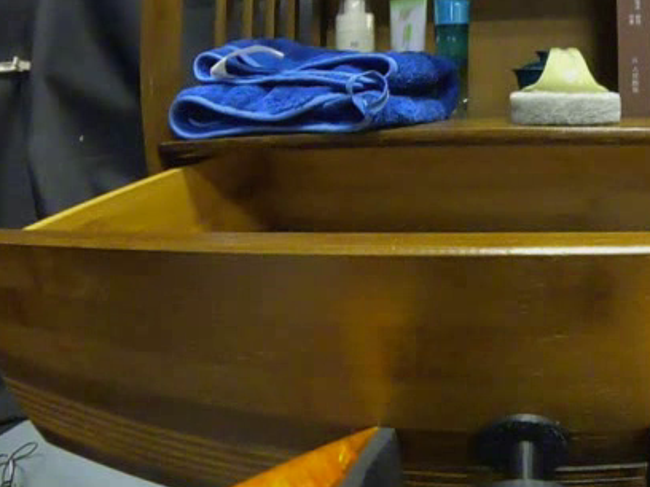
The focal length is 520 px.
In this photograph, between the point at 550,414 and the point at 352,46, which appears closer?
the point at 550,414

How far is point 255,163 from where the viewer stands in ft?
1.46

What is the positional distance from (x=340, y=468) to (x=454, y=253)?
0.228 ft

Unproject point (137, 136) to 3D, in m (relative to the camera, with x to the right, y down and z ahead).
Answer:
(-0.466, -0.273, 1.169)

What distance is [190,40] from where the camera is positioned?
3.317ft

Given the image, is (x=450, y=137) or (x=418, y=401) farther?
(x=450, y=137)

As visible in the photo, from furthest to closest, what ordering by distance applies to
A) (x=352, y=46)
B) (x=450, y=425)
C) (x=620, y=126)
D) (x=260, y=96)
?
(x=352, y=46), (x=260, y=96), (x=620, y=126), (x=450, y=425)

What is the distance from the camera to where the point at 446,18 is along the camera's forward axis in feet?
1.60

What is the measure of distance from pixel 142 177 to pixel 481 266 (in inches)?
47.29

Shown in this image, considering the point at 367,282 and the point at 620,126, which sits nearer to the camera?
the point at 367,282

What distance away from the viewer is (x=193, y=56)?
1014 mm

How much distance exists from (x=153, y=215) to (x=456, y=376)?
257 millimetres

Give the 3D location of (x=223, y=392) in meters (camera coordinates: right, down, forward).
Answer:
(-0.035, 0.052, 0.159)

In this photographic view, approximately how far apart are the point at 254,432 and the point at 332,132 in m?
0.22

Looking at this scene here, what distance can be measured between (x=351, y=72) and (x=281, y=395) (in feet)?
0.85

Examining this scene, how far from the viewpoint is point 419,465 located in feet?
0.47

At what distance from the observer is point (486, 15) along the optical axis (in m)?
0.56

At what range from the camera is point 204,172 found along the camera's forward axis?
1.281 ft

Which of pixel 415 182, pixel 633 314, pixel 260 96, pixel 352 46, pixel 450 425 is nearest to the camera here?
pixel 633 314

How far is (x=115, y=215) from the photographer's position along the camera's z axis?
0.29m

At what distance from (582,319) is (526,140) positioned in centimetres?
20.2

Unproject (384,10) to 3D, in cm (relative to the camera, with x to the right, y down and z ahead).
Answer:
(5.3, -33.8, 60.7)

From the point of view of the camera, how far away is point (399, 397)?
0.14 m
